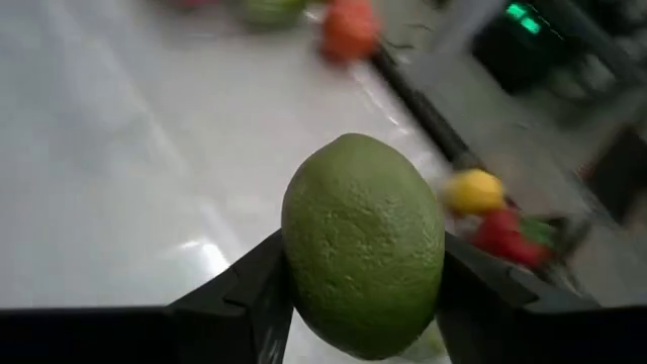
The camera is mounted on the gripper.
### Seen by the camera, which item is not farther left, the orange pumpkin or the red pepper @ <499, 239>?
the red pepper

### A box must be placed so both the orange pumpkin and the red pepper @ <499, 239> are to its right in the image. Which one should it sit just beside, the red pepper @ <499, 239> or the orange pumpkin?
the orange pumpkin

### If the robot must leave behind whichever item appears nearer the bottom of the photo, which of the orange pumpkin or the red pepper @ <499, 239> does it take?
the orange pumpkin

